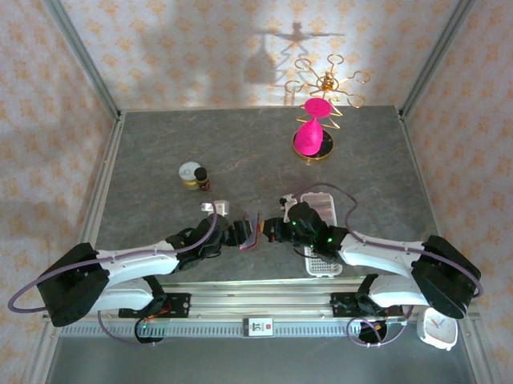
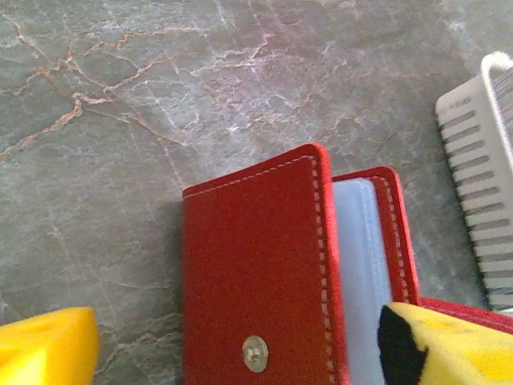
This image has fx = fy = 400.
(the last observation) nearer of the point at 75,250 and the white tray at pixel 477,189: the point at 75,250
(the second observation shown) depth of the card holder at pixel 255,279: 113 mm
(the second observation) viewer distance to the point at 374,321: 118 mm
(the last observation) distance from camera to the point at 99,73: 151 mm
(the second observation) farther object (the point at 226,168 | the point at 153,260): the point at 226,168
